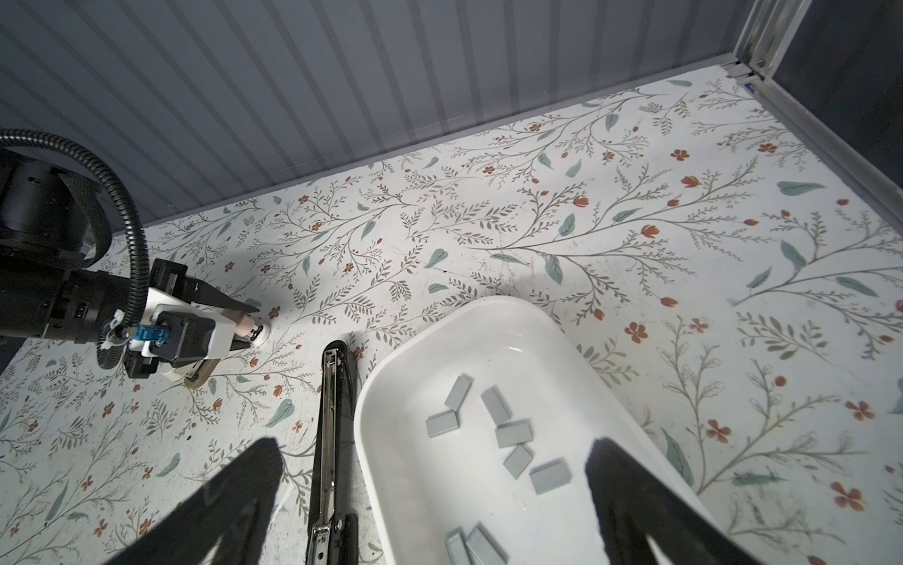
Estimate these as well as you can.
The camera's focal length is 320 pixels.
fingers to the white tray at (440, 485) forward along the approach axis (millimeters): 90
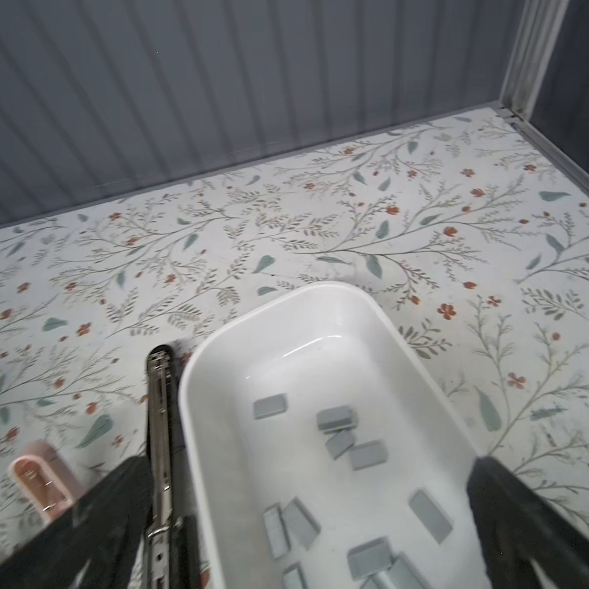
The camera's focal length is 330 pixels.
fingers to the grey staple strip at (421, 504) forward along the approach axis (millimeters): 78
